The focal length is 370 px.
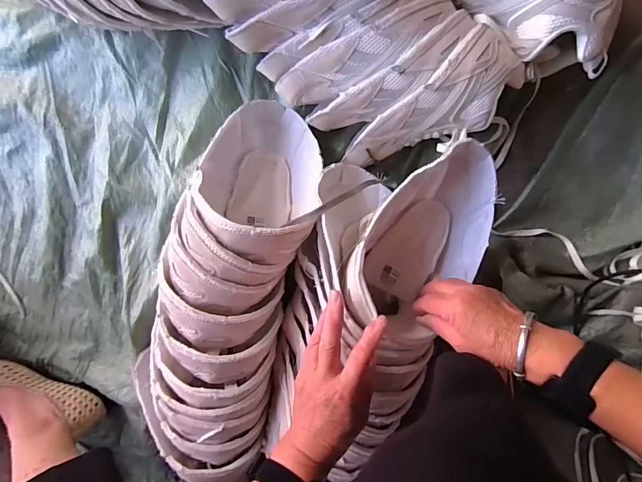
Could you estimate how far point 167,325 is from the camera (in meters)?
0.461

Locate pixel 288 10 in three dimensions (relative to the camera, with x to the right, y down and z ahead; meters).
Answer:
(-0.035, -0.249, 0.405)

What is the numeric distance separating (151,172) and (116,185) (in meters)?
0.055

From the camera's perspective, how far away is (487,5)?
16.17 inches

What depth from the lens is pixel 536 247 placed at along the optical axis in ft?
1.724

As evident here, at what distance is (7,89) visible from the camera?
597 mm

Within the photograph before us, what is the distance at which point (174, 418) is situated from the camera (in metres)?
0.476

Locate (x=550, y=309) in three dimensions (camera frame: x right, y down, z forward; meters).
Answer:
(0.314, 0.094, 0.499)

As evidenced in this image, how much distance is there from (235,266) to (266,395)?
232mm

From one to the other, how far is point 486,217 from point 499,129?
14.9 centimetres

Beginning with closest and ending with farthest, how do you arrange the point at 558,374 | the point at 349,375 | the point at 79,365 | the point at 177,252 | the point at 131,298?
the point at 558,374 < the point at 349,375 < the point at 177,252 < the point at 131,298 < the point at 79,365

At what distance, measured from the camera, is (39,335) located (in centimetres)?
64.7

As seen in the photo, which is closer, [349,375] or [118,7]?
[349,375]

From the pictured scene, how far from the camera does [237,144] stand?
0.487 meters

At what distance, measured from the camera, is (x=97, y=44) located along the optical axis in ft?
1.881

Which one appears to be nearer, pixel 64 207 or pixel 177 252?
pixel 177 252

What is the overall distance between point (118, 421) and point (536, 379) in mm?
649

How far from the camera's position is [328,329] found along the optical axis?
0.363 meters

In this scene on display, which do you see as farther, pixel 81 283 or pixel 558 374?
pixel 81 283

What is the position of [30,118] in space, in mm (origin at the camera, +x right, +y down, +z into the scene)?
(-454, -192, 601)

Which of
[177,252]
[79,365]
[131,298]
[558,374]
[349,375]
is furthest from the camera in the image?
[79,365]

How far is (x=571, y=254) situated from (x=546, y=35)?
29.4 centimetres

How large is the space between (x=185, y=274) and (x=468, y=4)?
1.485 feet
